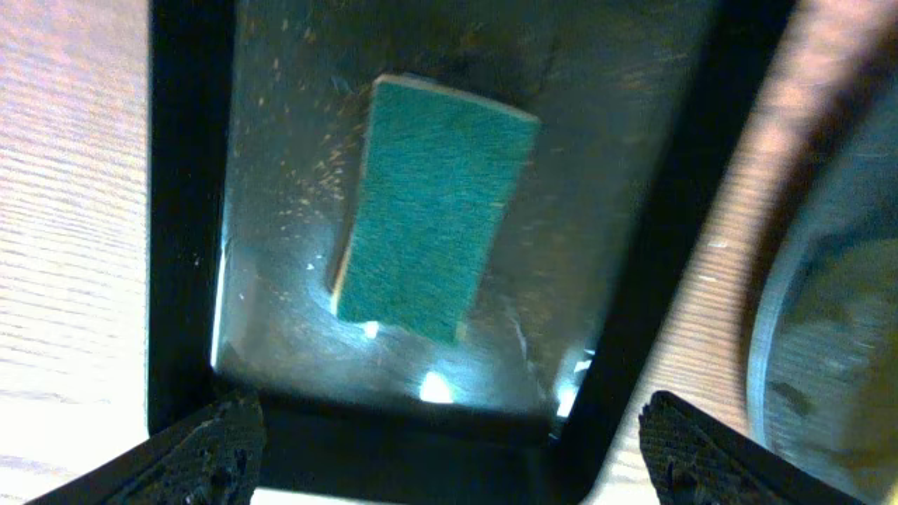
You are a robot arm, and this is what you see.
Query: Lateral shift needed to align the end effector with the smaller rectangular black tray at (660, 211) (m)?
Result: 0.085 m to the right
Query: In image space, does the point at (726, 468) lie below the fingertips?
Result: yes
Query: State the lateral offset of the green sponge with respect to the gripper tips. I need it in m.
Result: 0.007 m to the left
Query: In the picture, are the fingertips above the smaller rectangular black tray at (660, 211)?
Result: no
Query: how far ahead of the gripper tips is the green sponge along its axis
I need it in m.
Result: 0.079 m
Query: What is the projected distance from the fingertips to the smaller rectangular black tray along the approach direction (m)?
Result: 0.102 m
